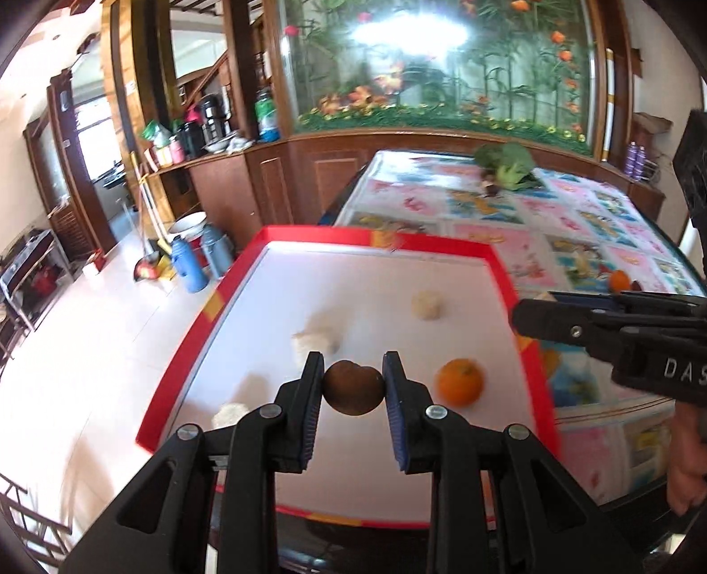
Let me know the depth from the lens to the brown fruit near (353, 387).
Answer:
4.0 in
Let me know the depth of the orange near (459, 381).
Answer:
6.0 in
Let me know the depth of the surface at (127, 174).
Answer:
54.5 in
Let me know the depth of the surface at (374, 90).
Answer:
44.1 in
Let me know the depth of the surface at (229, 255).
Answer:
59.9 in
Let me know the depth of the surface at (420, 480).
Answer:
5.0 in
